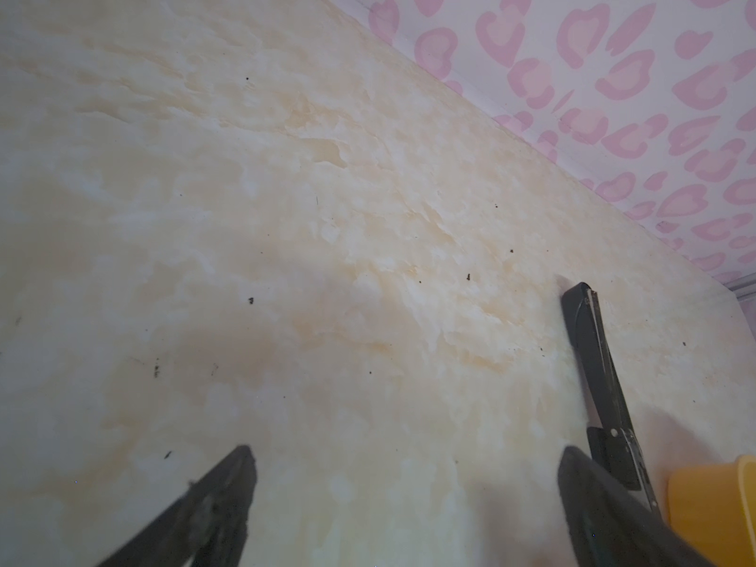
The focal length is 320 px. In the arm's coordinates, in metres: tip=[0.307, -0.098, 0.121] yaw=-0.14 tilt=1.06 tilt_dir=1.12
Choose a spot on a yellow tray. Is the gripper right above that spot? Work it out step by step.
Yellow tray: pixel (741, 514)
Going straight down, the gripper lands at: (304, 471)
Offset right in the picture ≈ 0.336 m
Offset up in the picture ≈ -0.031 m
Picture right, in the arm's axes = (cos(yaw), sin(yaw)) = (cos(-0.14), sin(-0.14)) = (0.990, -0.140)
Picture up, in the arm's axes = (-sin(yaw), cos(yaw)) = (0.140, 0.990)
Move = offset right · picture right + offset up · picture up = 0.336 · (0.990, -0.140) + (-0.031) · (0.140, 0.990) = (0.328, -0.078) m
Target = tip + move = (0.307, -0.098) + (0.328, -0.078) = (0.635, -0.176) m
Distance to move = √(0.328² + (-0.078)²) = 0.337 m
Lined up (within 0.02 m)? 0.337 ≥ 0.02, so no
